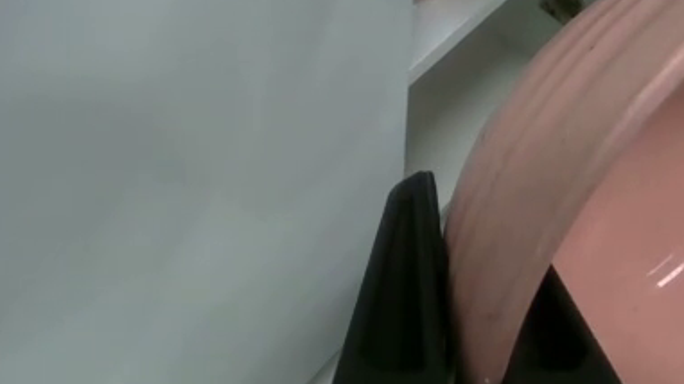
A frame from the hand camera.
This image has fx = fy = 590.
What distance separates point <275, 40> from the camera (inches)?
9.8 in
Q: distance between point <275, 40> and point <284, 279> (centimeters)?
17.4 cm
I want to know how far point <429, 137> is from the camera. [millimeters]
697 mm
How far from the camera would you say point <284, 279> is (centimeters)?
37.7 cm
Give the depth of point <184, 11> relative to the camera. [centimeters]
20.7 cm
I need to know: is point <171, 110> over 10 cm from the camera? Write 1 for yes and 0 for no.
1
